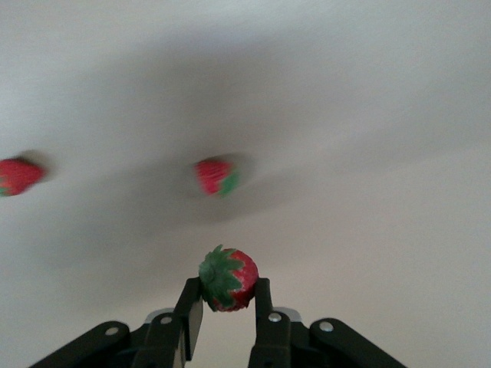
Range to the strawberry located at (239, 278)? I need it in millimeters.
148 mm.
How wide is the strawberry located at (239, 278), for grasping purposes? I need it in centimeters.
3.0 cm.
